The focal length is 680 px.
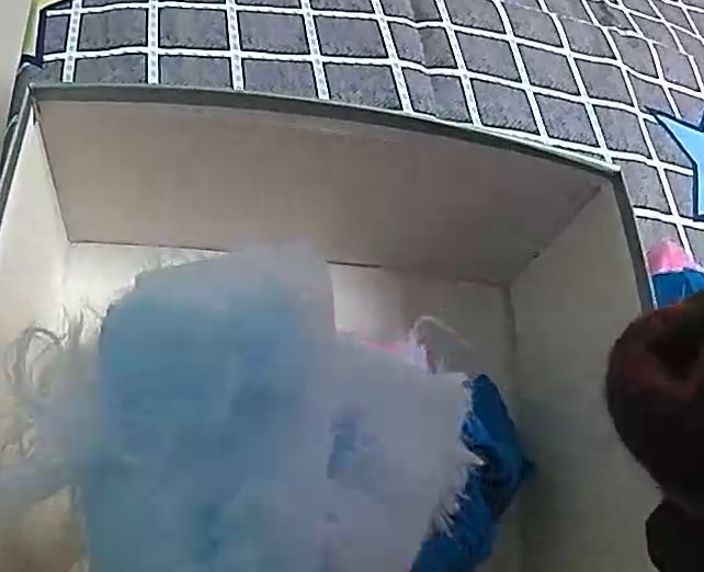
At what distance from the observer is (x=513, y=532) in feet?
0.839

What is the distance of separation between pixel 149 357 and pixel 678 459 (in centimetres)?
8.1

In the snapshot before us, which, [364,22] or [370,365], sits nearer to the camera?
[370,365]

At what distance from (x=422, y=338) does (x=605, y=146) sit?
190 mm

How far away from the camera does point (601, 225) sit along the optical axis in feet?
0.769

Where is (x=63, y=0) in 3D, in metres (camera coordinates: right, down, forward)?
(-0.149, -0.170, 0.332)

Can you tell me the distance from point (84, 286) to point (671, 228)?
0.316 meters

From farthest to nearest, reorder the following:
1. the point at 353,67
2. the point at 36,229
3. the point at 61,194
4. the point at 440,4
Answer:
the point at 440,4 → the point at 353,67 → the point at 61,194 → the point at 36,229

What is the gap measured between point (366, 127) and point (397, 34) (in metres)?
0.183

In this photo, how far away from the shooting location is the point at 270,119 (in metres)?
0.208

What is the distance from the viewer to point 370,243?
0.276 m

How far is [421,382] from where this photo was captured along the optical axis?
9.9 centimetres

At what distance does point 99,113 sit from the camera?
0.198 metres

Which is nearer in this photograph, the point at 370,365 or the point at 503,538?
the point at 370,365

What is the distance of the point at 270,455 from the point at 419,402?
0.026m

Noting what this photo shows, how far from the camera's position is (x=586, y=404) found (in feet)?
0.758

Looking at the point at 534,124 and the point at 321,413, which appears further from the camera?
the point at 534,124

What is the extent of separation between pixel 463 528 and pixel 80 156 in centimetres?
17.9

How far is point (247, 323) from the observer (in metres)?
0.088

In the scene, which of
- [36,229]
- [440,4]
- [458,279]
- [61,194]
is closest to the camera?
[36,229]

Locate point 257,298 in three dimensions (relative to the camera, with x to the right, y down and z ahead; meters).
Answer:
(-0.013, 0.002, 0.089)

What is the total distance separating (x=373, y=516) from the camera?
8.8 centimetres

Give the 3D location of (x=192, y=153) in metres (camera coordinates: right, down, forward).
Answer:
(-0.052, -0.046, 0.221)
